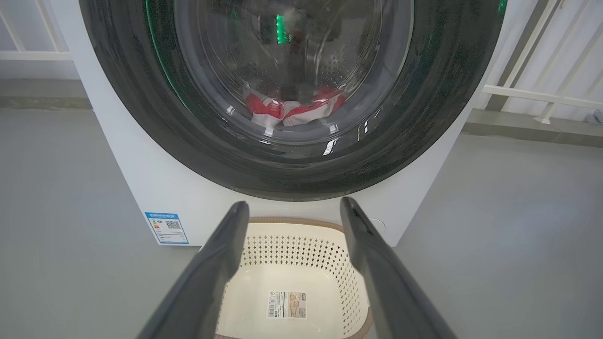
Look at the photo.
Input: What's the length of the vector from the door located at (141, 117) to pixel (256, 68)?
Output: Approximately 0.178 metres.
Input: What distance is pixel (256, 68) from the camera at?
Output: Approximately 0.362 metres.
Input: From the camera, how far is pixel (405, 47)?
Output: Approximately 0.293 metres.
